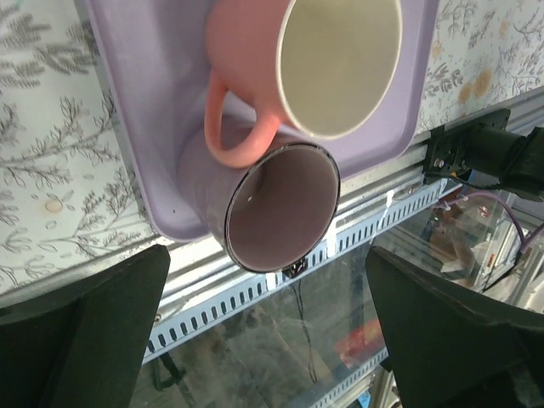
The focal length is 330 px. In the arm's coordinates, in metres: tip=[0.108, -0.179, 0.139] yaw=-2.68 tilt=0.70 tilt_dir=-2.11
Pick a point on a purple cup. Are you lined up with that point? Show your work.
Purple cup: at (269, 212)
Going straight down, the gripper lands at: (215, 205)
Gap right in the image ≈ 0.061 m
Gap up in the image ≈ -0.043 m
Image right, in the arm's axes = (cos(yaw), sin(yaw)) = (cos(-2.68), sin(-2.68)) = (-0.895, -0.445)
Image up, in the arm's axes = (-sin(yaw), cos(yaw)) = (0.445, -0.895)
Move = gap right * image right + gap up * image up = 0.061 * (-0.895, -0.445) + (-0.043) * (0.445, -0.895) = (-0.074, 0.011) m
New position = tip + move = (0.108, -0.179) + (-0.074, 0.011) = (0.034, -0.168) m
Distance to move = sqrt((-0.074)^2 + 0.011^2) = 0.075 m
Lined up (within 0.02 m)? 0.075 >= 0.02, so no
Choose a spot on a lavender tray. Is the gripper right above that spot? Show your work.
Lavender tray: at (150, 40)
Going straight down, the gripper lands at: (215, 205)
Gap right in the image ≈ 0.001 m
Gap up in the image ≈ 0.079 m
Image right, in the arm's axes = (cos(yaw), sin(yaw)) = (cos(-2.68), sin(-2.68)) = (-0.895, -0.445)
Image up, in the arm's axes = (-sin(yaw), cos(yaw)) = (0.445, -0.895)
Move = gap right * image right + gap up * image up = 0.001 * (-0.895, -0.445) + 0.079 * (0.445, -0.895) = (0.034, -0.071) m
New position = tip + move = (0.108, -0.179) + (0.034, -0.071) = (0.142, -0.250) m
Distance to move = sqrt(0.034^2 + (-0.071)^2) = 0.079 m
Lined up (within 0.02 m)? 0.079 >= 0.02, so no
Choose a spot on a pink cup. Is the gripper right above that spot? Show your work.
Pink cup: at (312, 63)
Going straight down, the gripper lands at: (215, 205)
Gap right in the image ≈ 0.087 m
Gap up in the image ≈ 0.066 m
Image right, in the arm's axes = (cos(yaw), sin(yaw)) = (cos(-2.68), sin(-2.68)) = (-0.895, -0.445)
Image up, in the arm's axes = (-sin(yaw), cos(yaw)) = (0.445, -0.895)
Move = gap right * image right + gap up * image up = 0.087 * (-0.895, -0.445) + 0.066 * (0.445, -0.895) = (-0.048, -0.098) m
New position = tip + move = (0.108, -0.179) + (-0.048, -0.098) = (0.060, -0.277) m
Distance to move = sqrt((-0.048)^2 + (-0.098)^2) = 0.109 m
Lined up (within 0.02 m)? 0.109 >= 0.02, so no
